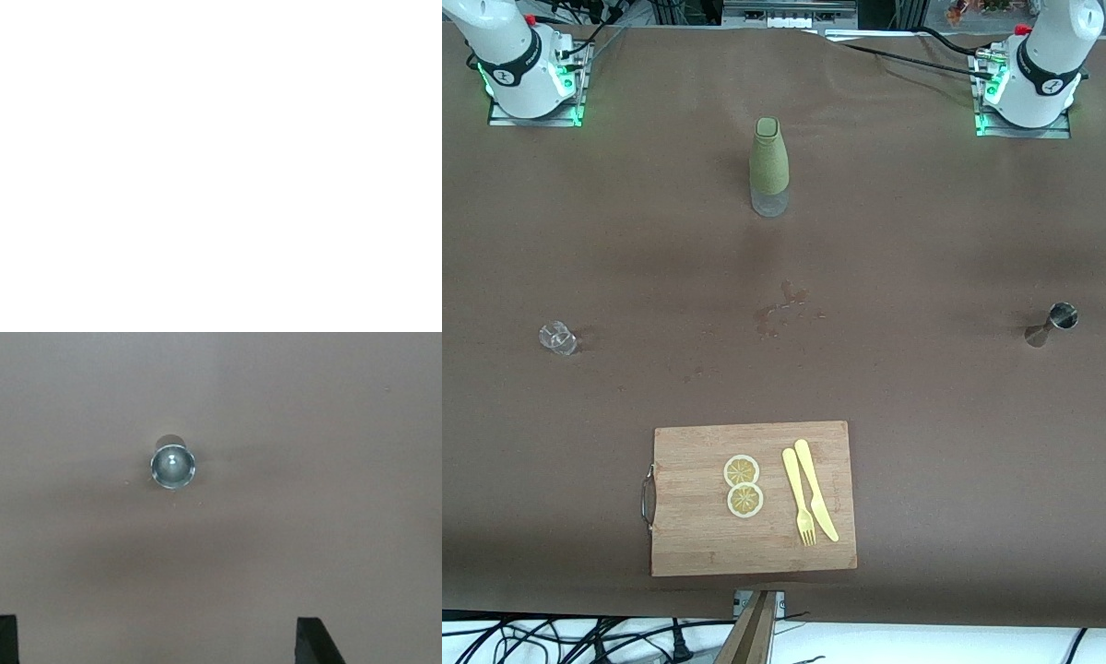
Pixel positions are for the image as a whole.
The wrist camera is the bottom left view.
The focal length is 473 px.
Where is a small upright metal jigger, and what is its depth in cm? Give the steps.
Pixel: (173, 465)
Endpoints: (151, 462), (193, 462)
Span in pixels = 193 − 151 = 42 px
Actual span ≈ 4.7 cm
Distance from the camera = focal length × actual span ÷ span in pixels = 473 × 4.7 ÷ 42 = 52.9 cm
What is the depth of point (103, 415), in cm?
60.4
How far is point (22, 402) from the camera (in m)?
0.593
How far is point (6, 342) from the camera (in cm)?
57.9
